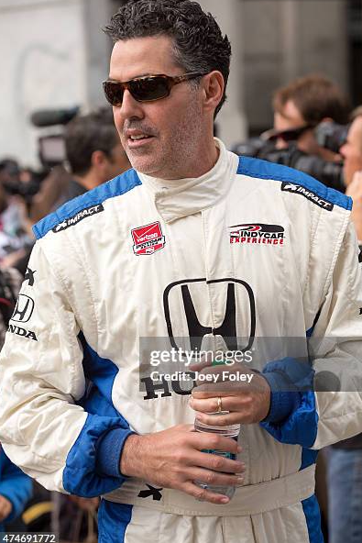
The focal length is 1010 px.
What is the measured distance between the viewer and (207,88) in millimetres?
2761

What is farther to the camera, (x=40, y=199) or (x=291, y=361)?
(x=40, y=199)

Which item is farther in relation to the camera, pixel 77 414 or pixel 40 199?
pixel 40 199

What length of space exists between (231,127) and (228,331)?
9.67m

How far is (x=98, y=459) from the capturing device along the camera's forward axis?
8.33ft

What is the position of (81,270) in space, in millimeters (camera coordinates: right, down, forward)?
(-260, -4, 2631)

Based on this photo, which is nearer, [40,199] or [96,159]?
[96,159]

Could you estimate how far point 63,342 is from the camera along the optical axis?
103 inches

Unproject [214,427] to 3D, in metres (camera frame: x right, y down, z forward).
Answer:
(0.08, 0.38, 2.46)

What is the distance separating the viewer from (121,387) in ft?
8.65

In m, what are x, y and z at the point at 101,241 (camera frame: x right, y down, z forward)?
(-0.21, -0.08, 2.67)

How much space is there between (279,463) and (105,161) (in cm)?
268

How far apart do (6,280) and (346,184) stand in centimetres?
153

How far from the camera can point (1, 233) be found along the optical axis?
301 inches

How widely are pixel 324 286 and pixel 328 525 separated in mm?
2665

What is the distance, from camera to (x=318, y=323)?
2716mm

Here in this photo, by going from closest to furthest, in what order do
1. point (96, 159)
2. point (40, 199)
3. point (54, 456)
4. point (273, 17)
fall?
point (54, 456), point (96, 159), point (40, 199), point (273, 17)

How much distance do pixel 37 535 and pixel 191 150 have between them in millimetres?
1656

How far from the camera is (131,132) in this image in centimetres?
264

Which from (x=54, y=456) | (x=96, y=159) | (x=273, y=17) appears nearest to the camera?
(x=54, y=456)

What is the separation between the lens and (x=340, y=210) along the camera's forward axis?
2.75 metres

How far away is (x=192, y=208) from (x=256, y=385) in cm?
51

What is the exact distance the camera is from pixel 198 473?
7.95 feet
